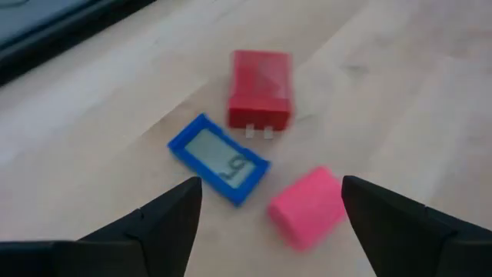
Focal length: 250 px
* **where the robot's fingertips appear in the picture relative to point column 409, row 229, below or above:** above
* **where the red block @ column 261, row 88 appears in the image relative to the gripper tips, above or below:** above
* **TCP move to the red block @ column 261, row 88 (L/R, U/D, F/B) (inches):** left 0, then up 1, then forward 3
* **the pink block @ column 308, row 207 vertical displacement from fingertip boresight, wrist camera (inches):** down 1
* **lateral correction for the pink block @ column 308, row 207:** right
